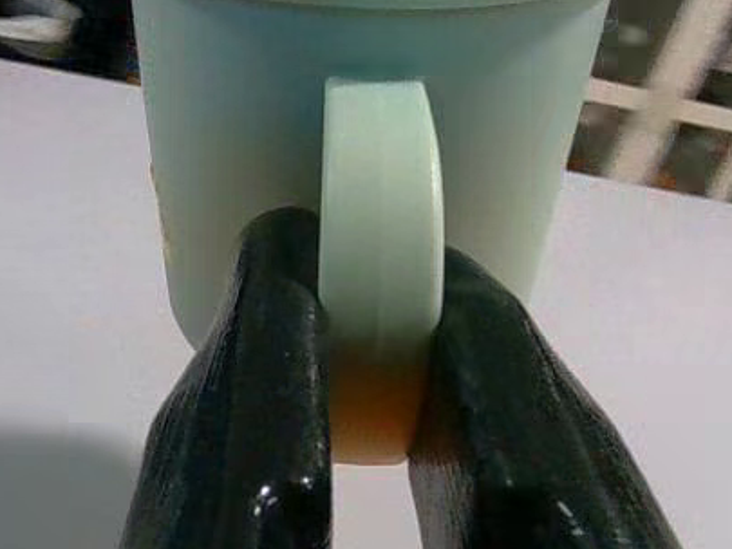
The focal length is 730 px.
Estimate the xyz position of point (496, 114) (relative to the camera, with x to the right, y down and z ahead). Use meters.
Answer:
(0.019, -0.023, 0.107)

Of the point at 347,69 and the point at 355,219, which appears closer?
the point at 355,219

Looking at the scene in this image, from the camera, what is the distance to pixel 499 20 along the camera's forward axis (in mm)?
96

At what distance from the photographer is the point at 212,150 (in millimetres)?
112

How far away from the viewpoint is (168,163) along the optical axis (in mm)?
124

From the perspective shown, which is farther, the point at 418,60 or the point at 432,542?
the point at 418,60

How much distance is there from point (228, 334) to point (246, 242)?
0.85 inches

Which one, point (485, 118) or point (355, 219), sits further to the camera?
point (485, 118)

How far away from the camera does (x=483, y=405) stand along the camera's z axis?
6.5 cm

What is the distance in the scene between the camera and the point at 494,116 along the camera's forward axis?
10.8 cm

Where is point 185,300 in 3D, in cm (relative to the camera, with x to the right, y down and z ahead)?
(-3.5, 0.5, 13.9)

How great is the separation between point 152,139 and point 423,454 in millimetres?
81

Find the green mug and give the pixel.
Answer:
(371,76)

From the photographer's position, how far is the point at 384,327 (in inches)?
2.87

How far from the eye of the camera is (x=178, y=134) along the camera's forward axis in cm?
11.7

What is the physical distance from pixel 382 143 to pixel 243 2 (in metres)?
0.03

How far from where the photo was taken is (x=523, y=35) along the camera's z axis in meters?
0.10

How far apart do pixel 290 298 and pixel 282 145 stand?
3.9 cm
